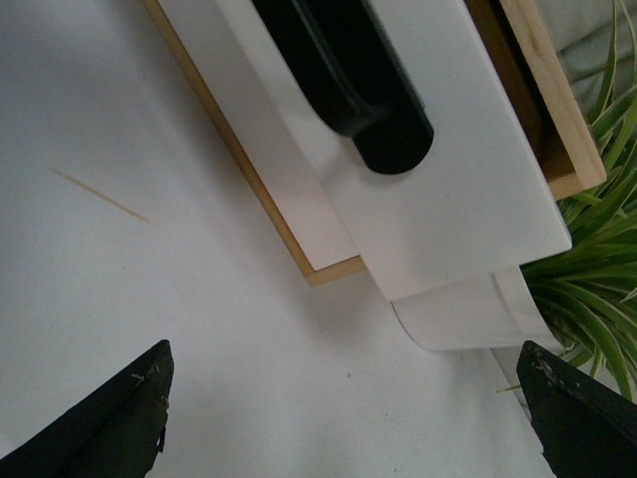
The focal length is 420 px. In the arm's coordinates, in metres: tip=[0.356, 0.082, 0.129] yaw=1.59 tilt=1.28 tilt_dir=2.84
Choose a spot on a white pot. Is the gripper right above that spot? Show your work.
White pot: pixel (472, 310)
Where the gripper would land: (67, 438)
Gap right in the image ≈ 0.267 m
Gap up in the image ≈ 0.138 m
Image right, in the arm's axes = (cos(yaw), sin(yaw)) = (cos(1.59), sin(1.59)) = (-0.019, 1.000)
Image up, in the arm's axes = (-sin(yaw), cos(yaw)) = (-1.000, -0.019)
Move = gap right * image right + gap up * image up = 0.267 * (-0.019, 1.000) + 0.138 * (-1.000, -0.019) = (-0.143, 0.264) m
Target = tip + move = (0.356, 0.082) + (-0.143, 0.264) = (0.213, 0.346) m
Distance to move = sqrt((-0.143)^2 + 0.264^2) = 0.300 m
Lined up (within 0.02 m)? 0.300 >= 0.02, so no
